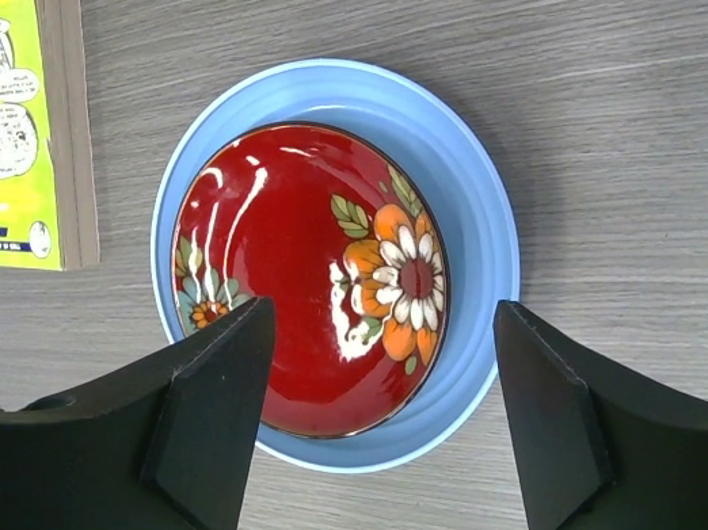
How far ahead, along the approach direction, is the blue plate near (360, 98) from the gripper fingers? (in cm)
12.7 cm
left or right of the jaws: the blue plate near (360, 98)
left
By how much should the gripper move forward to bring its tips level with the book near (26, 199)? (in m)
0.147 m
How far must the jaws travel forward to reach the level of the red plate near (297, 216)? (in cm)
9.8 cm
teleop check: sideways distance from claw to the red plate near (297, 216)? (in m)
0.044 m left
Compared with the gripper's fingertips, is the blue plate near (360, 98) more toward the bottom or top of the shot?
top
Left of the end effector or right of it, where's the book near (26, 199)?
left
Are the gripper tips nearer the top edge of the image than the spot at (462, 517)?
yes
